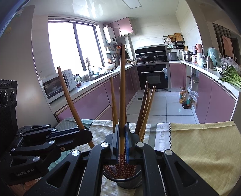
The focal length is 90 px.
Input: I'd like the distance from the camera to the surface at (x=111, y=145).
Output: About 7.9 cm
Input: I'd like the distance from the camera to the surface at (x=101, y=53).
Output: About 213.8 cm
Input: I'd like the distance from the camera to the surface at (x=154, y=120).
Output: About 144.7 cm
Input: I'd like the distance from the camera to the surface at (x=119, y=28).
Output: About 202.7 cm
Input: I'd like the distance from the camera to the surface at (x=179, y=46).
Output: About 187.7 cm
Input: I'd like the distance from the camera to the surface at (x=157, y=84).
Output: About 225.5 cm
